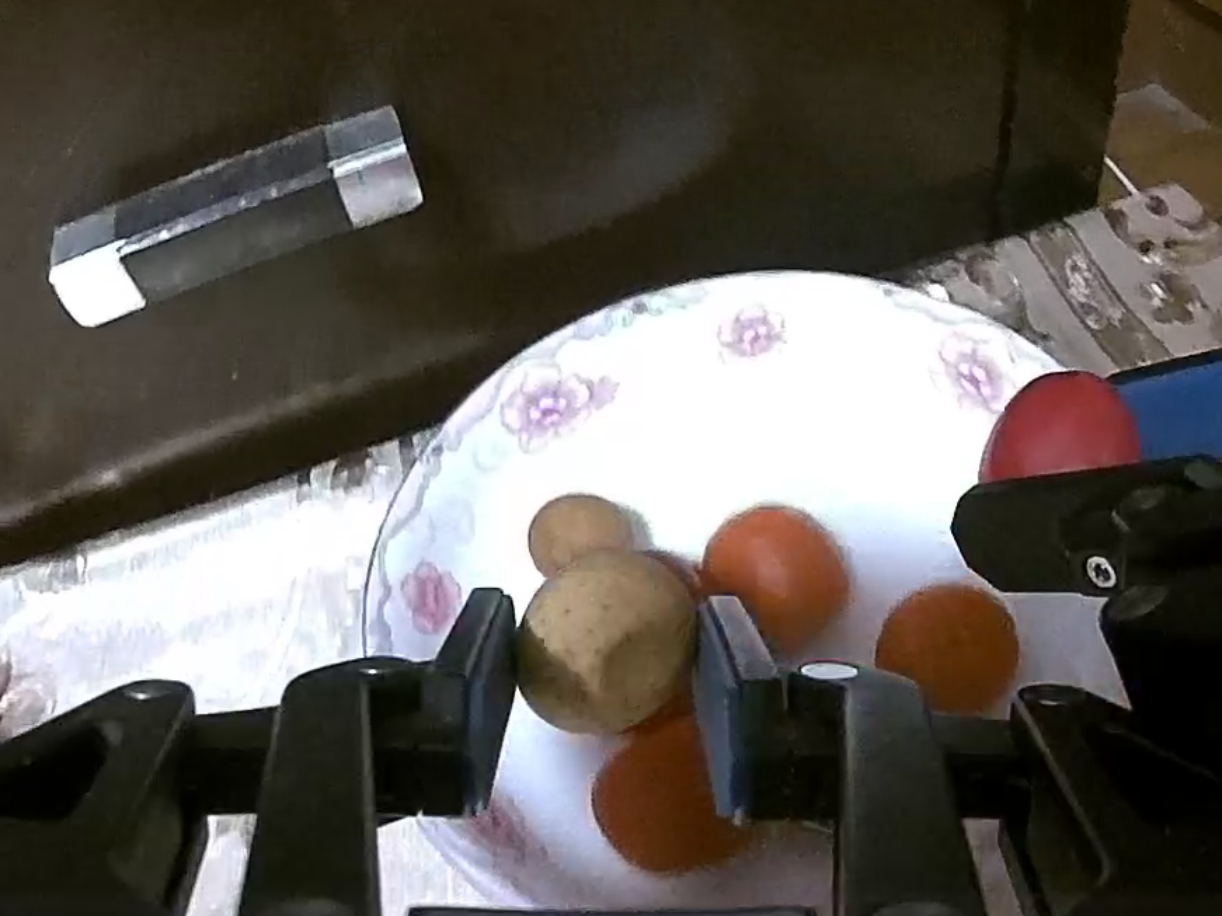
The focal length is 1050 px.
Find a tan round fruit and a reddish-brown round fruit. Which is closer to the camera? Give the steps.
Tan round fruit: at (603, 644), depth ≈ 13.7 cm
Reddish-brown round fruit: at (768, 556), depth ≈ 22.0 cm
Compare the depths: 13.7 < 22.0
Answer: tan round fruit
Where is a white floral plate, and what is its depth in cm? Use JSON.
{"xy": [846, 397], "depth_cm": 26.9}
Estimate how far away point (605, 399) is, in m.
0.275
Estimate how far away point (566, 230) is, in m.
0.278
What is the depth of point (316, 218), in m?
0.229
